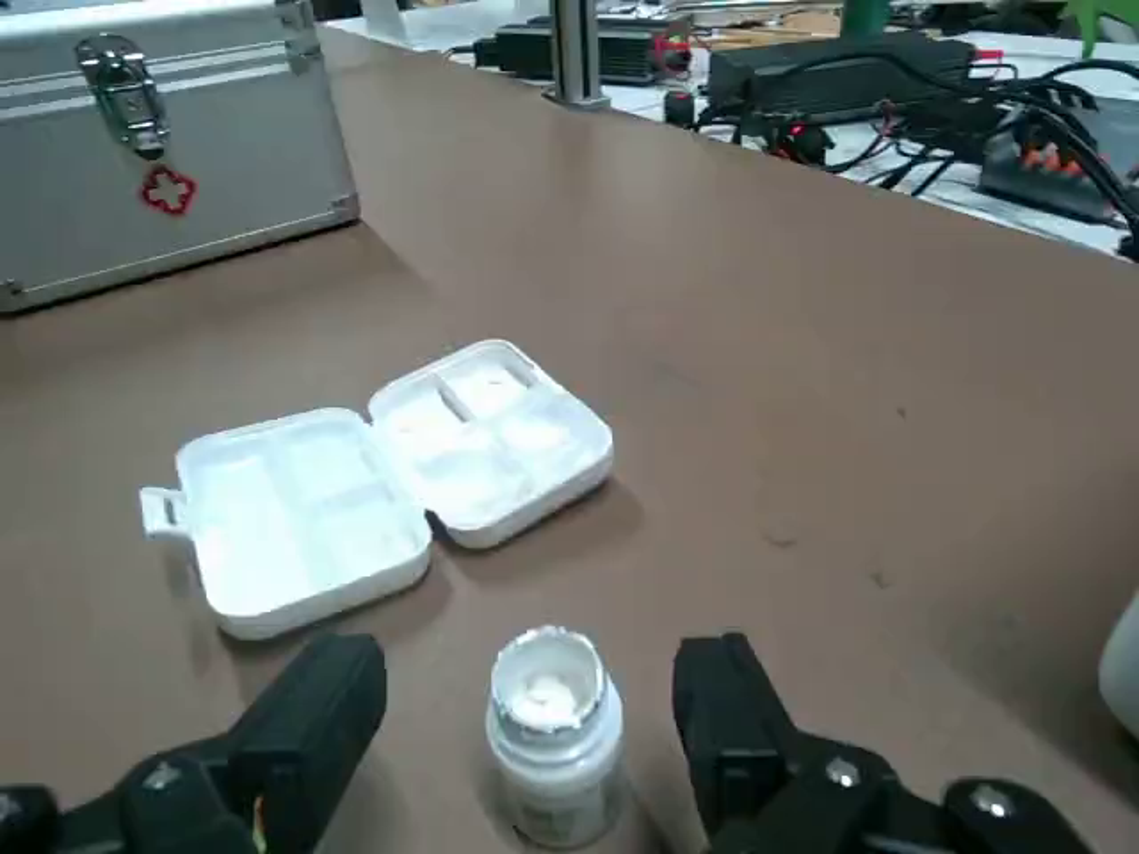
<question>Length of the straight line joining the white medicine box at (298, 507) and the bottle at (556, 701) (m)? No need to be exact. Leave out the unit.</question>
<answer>0.15</answer>
